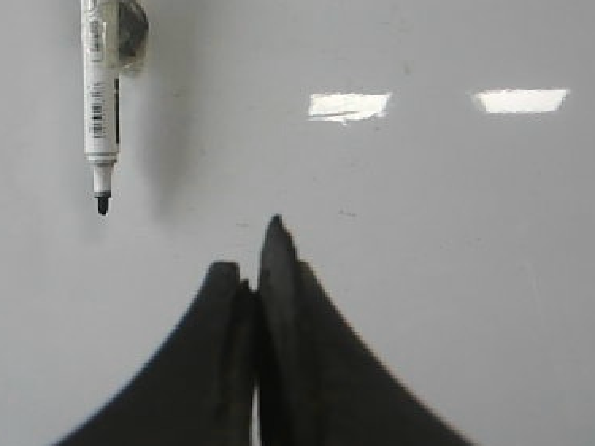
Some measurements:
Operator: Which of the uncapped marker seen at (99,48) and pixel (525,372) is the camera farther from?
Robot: pixel (525,372)
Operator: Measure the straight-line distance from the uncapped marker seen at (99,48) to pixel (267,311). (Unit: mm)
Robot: 221 millimeters
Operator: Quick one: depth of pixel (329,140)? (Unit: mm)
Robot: 340 millimeters
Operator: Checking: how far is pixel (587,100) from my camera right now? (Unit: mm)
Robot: 345 millimeters
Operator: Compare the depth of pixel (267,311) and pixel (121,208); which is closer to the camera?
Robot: pixel (267,311)
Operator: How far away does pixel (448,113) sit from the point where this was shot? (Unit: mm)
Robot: 342 millimeters
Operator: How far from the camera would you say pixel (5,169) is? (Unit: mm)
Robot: 333 millimeters
